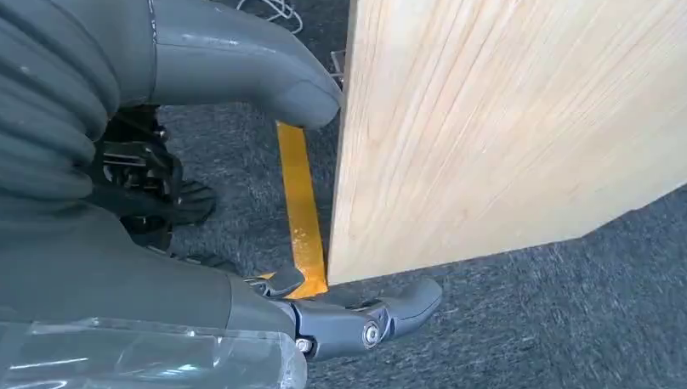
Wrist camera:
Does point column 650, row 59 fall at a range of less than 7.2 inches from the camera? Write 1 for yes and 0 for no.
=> 0
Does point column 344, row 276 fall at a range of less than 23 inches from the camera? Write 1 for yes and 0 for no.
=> 0
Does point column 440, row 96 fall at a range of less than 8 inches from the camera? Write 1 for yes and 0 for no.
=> 0
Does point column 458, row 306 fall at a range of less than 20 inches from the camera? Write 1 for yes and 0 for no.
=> 0
